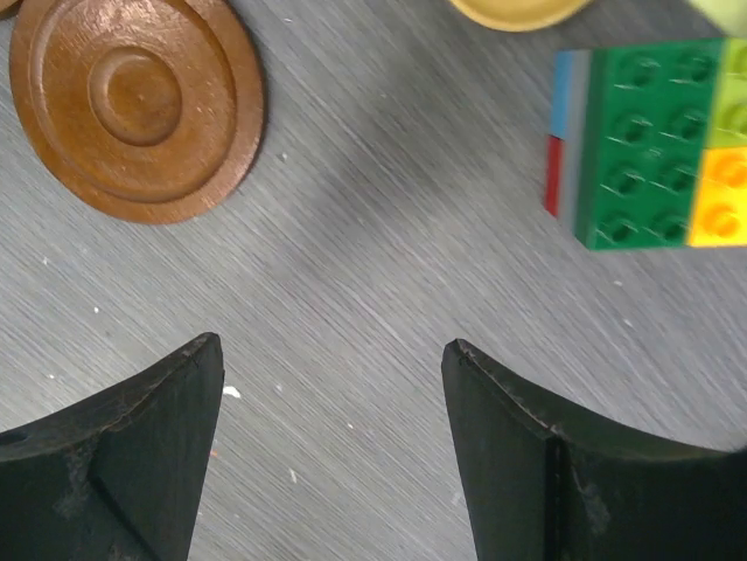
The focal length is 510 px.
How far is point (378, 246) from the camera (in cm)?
23.7
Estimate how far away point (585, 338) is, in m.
0.24
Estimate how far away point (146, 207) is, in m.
0.23
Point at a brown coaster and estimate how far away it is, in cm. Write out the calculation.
Position in the image: (135, 76)
Edge pixels: (18, 111), (263, 111)
Apparent size = 263 - 18 = 245 px
Actual size ≈ 10.8 cm
Distance = focal length · actual size / apparent size = 510 · 10.8 / 245 = 22.5 cm
